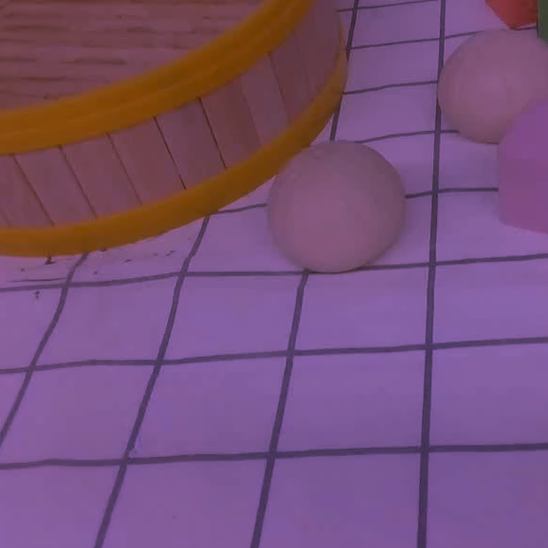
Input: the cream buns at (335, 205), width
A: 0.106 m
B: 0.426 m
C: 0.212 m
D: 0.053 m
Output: D
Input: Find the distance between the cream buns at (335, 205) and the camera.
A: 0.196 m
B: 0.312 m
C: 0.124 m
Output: B
